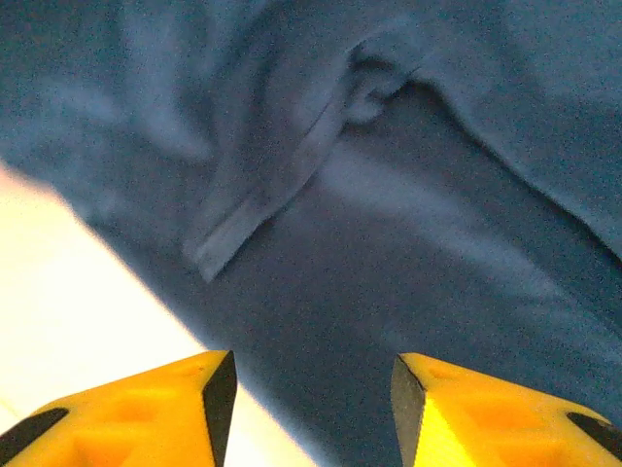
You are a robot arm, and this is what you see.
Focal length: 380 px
Prompt: Calculate the distance from the surface at (157, 351) to the surface at (506, 269).
Response: I get 0.140m.

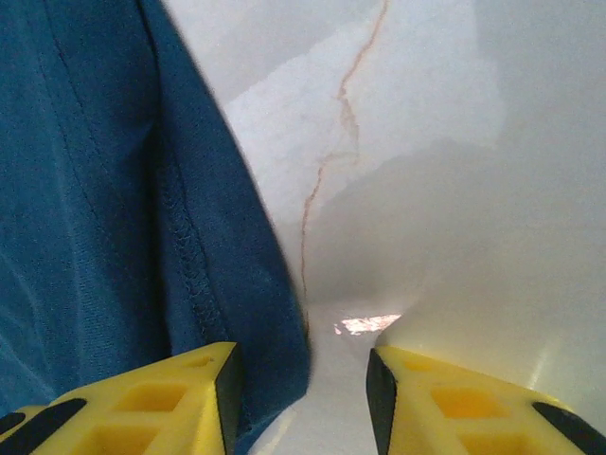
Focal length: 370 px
Prompt: Calculate the distance from the surface at (222, 292) to the surface at (27, 365).
Response: I get 0.105m.

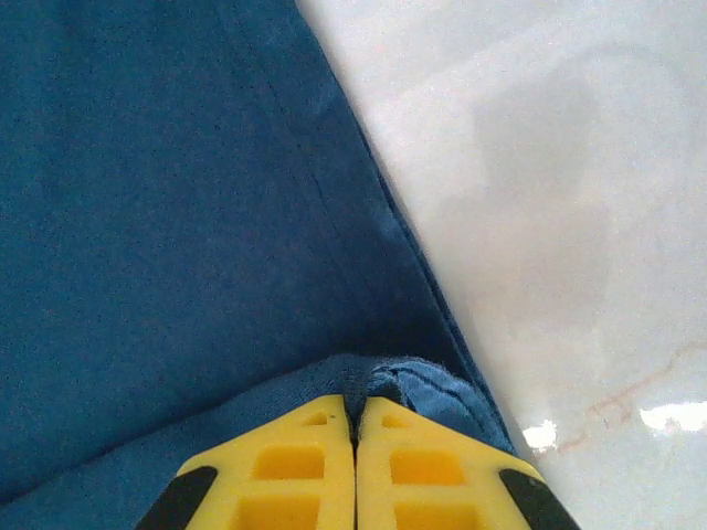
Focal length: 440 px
Prompt: Calculate the distance from the surface at (431, 245) to the surface at (335, 232).
Response: I get 0.032m.

